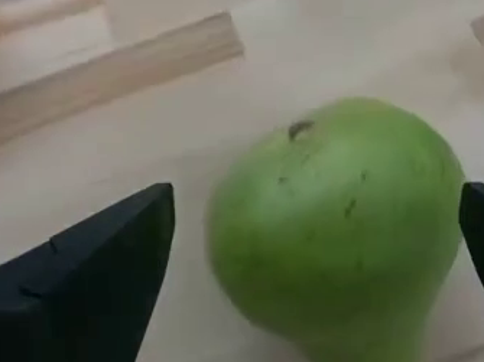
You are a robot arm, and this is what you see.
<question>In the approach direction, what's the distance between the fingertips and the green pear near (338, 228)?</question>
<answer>0.006 meters.</answer>
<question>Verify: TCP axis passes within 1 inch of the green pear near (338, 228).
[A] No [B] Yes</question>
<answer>B</answer>
